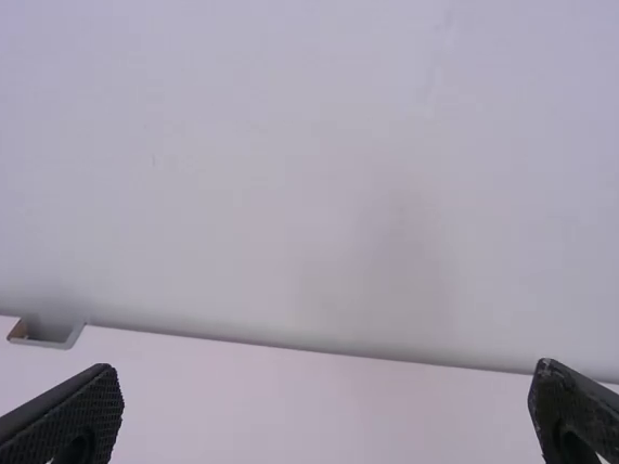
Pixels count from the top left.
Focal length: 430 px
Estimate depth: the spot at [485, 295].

Around 41.7 cm.

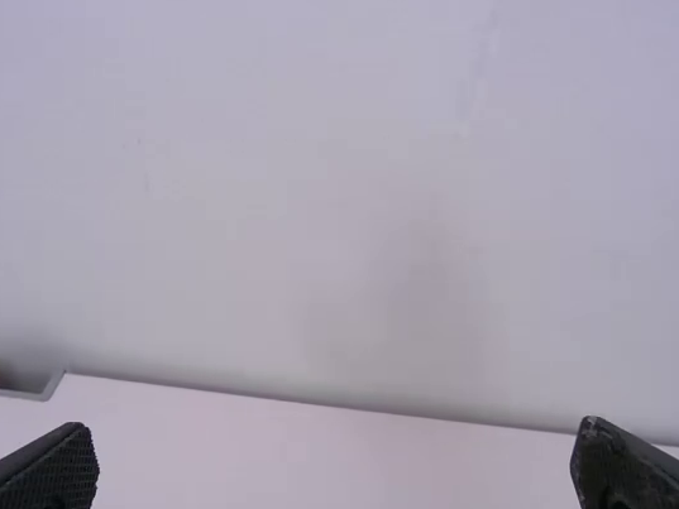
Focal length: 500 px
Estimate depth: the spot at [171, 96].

Around 30.9 cm.

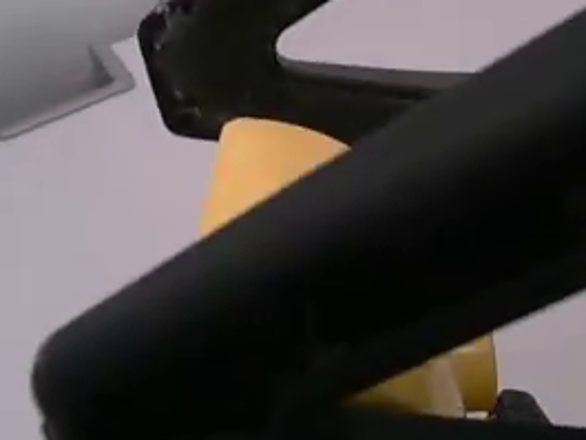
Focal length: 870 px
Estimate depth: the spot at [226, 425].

Around 5.1 cm.

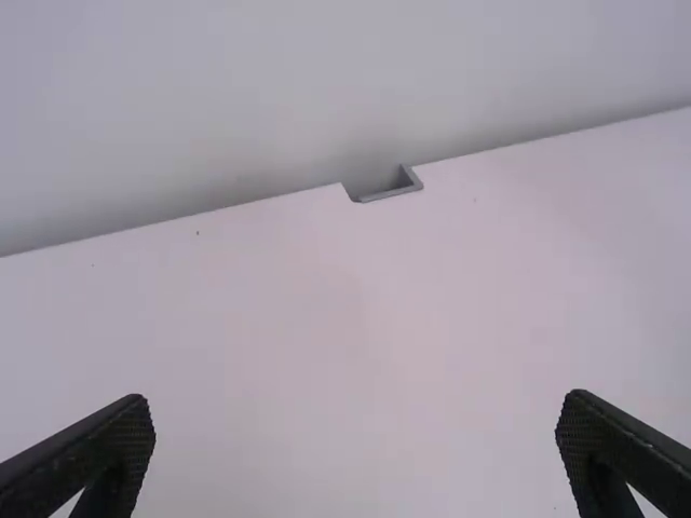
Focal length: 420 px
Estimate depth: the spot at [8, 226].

Around 31.2 cm.

